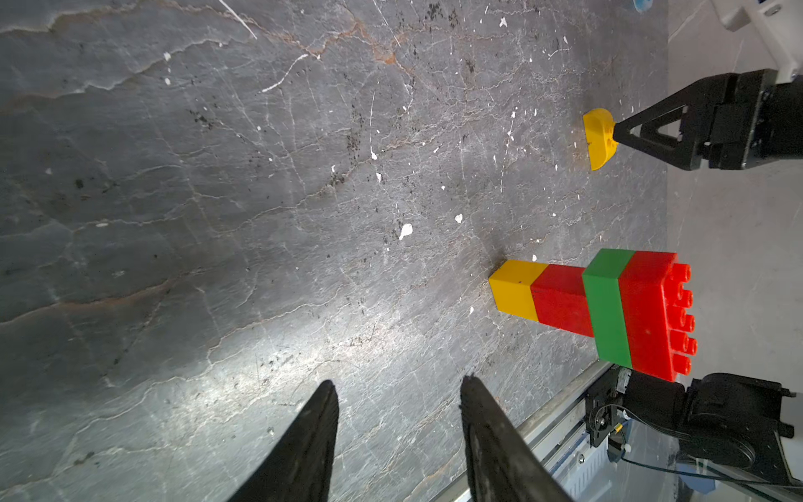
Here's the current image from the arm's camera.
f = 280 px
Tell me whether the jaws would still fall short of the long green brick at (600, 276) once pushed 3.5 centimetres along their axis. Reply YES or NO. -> YES
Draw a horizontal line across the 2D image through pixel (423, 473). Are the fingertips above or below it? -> The fingertips appear above pixel (423, 473) in the 2D image.
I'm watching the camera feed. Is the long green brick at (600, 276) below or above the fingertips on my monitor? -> The long green brick at (600, 276) appears above the fingertips in the shot.
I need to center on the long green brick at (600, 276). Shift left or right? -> Right for the long green brick at (600, 276).
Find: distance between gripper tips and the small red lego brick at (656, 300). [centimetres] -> That's about 15 centimetres.
